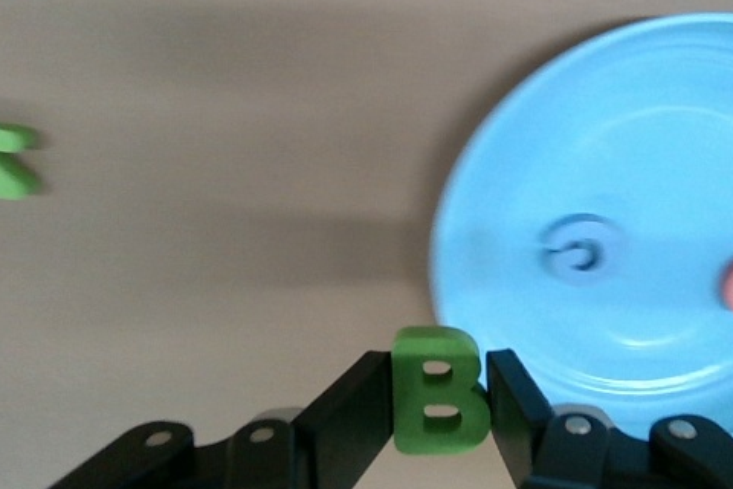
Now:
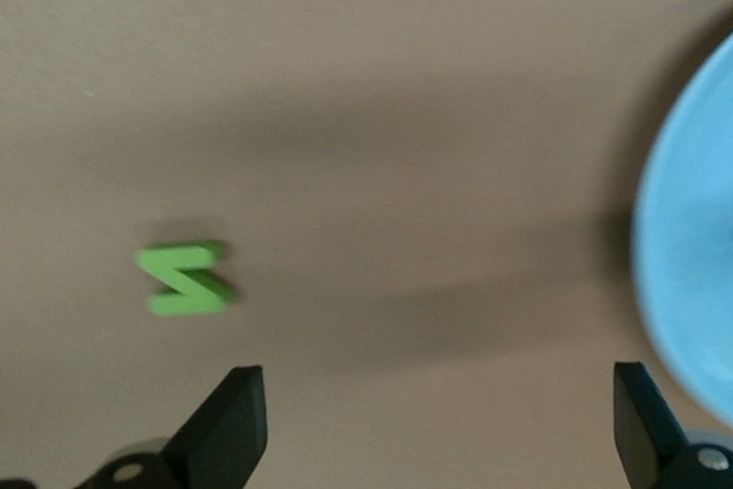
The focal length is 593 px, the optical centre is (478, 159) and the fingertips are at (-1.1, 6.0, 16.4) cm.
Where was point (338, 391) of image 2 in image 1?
[124, 300]
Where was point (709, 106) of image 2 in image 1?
[535, 114]
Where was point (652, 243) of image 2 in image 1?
[457, 226]
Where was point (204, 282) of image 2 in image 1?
[7, 167]
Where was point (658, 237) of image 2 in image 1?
[465, 222]
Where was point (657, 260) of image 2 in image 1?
[459, 243]
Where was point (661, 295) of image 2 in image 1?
[455, 276]
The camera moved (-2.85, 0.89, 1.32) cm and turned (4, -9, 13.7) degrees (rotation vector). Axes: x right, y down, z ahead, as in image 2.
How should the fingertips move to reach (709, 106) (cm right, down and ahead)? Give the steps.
Match in image 1: (535, 114)
Lens distortion: small
Corrected for the turn = (535, 114) rotated by (-4, 9, -13.7) degrees = (622, 131)
Disparity in x = 622 - 709 = -87 px
Pixels from centre = 622 - 478 = 144 px
Depth = (focal length × move right - pixels from centre × move ahead) / disparity = (593 × (-2.85) - 144 × 1.32) / (-87) = (-1690.05 - 190.08) / (-87) = -1880.13 / (-87) = 21.6 cm
Right of the camera = (x - centre x) × depth / focal length = (709 - 478) × 21.6 / 593 = 8.4 cm
Down from the camera = (y - centre y) × depth / focal length = (106 - 159) × 21.6 / 593 = -1.9 cm
Offset = (right, down, depth) - fingertips = (8.4, -1.9, 21.6) - (-1.1, 6.0, 16.4) = (9.5, -7.9, 5.2) cm
Between the fingers? no
